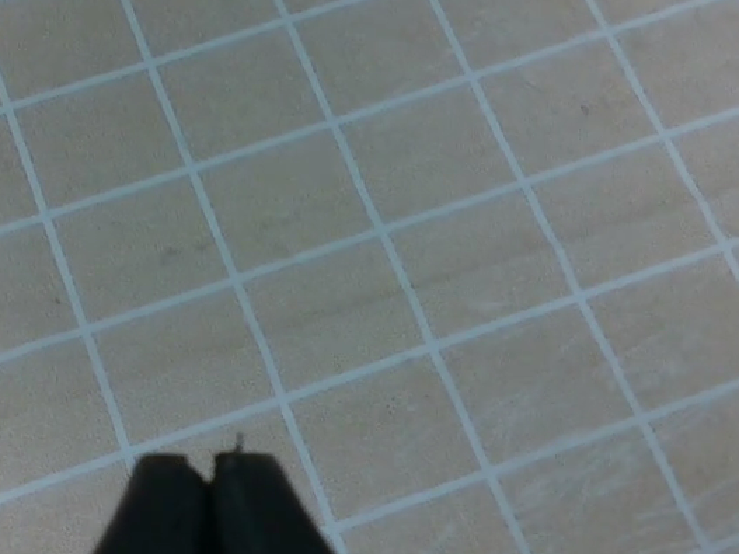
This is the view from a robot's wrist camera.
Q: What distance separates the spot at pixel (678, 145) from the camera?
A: Roughly 41.4cm
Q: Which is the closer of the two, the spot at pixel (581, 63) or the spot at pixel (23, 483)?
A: The spot at pixel (23, 483)
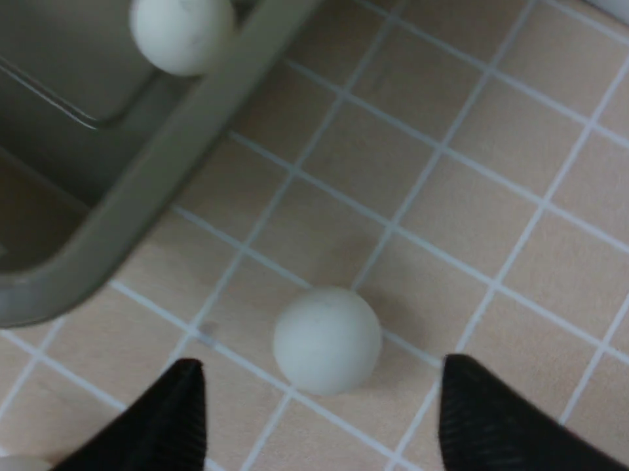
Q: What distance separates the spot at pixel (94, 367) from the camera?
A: Roughly 23.7cm
